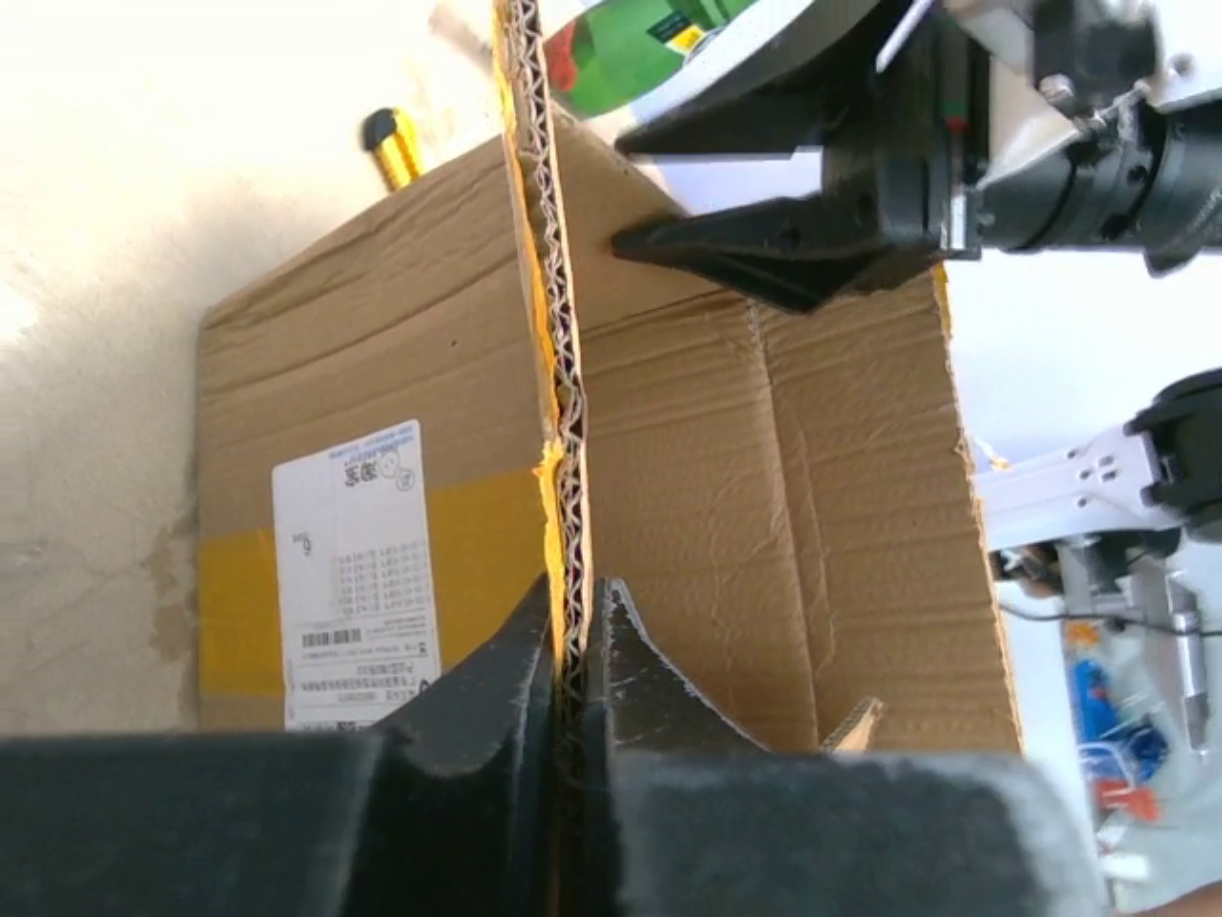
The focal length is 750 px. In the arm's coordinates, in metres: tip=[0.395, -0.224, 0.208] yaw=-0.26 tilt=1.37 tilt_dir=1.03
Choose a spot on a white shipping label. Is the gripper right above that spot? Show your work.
White shipping label: at (358, 610)
Spot straight below the gripper: (141, 660)
Gap right in the picture ≈ 0.010 m
Gap up in the picture ≈ 0.008 m
Picture right, in the arm's axes = (cos(yaw), sin(yaw)) = (cos(-0.26), sin(-0.26)) = (0.966, -0.257)
Picture up, in the arm's axes = (-sin(yaw), cos(yaw)) = (0.257, 0.966)
Move = gap right × picture right + gap up × picture up = 0.010 × (0.966, -0.257) + 0.008 × (0.257, 0.966) = (0.012, 0.005) m
Target = tip + move = (0.395, -0.224) + (0.012, 0.005) = (0.407, -0.219) m
Length of the move = √(0.012² + 0.005²) = 0.013 m
Lined up (within 0.02 m)? 0.013 < 0.02, so yes
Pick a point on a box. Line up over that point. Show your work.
Box: at (778, 488)
Spot straight below the gripper: (141, 660)
Gap right in the picture ≈ 0.169 m
Gap up in the picture ≈ 0.079 m
Picture right, in the arm's axes = (cos(yaw), sin(yaw)) = (cos(-0.26), sin(-0.26)) = (0.966, -0.257)
Picture up, in the arm's axes = (-sin(yaw), cos(yaw)) = (0.257, 0.966)
Move = gap right × picture right + gap up × picture up = 0.169 × (0.966, -0.257) + 0.079 × (0.257, 0.966) = (0.184, 0.033) m
Target = tip + move = (0.395, -0.224) + (0.184, 0.033) = (0.579, -0.191) m
Length of the move = √(0.184² + 0.033²) = 0.187 m
Lined up before moving (within 0.02 m)? 0.187 ≥ 0.02, so no
